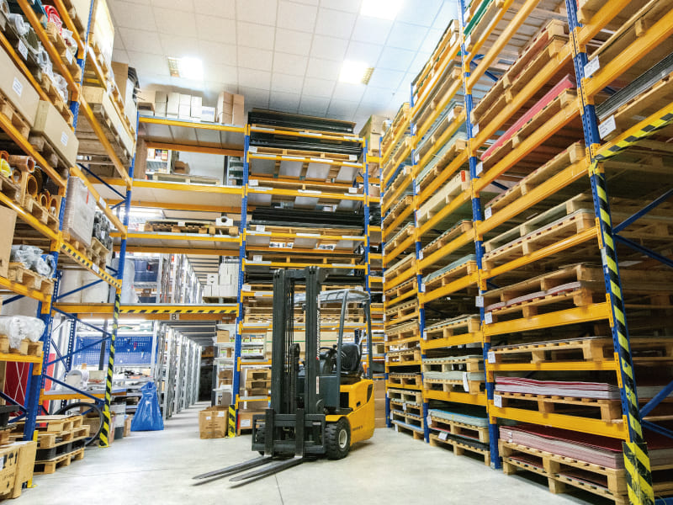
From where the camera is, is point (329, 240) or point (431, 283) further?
point (329, 240)

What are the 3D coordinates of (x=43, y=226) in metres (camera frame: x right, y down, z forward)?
(-3.23, -0.28, 4.91)

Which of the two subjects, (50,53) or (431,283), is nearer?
(50,53)

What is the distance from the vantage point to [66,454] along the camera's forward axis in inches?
228

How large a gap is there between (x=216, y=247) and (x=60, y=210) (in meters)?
5.31

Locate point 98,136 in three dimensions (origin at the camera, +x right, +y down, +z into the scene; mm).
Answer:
(-3868, -1883, 7246)

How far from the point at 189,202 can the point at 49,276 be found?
642 centimetres

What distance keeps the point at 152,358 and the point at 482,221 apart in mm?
9788

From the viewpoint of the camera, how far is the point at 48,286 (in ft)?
16.0

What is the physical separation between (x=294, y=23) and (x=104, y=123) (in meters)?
4.41

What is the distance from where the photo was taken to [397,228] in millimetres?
10594

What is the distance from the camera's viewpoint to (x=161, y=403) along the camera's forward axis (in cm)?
1236

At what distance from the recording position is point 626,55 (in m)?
3.51

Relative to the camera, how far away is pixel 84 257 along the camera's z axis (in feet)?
21.2

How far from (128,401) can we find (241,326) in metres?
5.39

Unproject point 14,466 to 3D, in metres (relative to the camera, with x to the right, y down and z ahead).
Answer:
(-2.99, 1.99, 4.14)

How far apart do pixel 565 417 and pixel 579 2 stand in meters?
3.72

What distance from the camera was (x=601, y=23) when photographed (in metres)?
3.82

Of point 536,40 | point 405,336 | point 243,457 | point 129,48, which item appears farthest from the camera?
point 129,48

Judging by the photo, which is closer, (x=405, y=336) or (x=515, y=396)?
(x=515, y=396)

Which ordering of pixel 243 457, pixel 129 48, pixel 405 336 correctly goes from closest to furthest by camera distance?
pixel 243 457 → pixel 405 336 → pixel 129 48

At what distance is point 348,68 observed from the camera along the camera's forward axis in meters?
10.7

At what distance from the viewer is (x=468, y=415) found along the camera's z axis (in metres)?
6.09
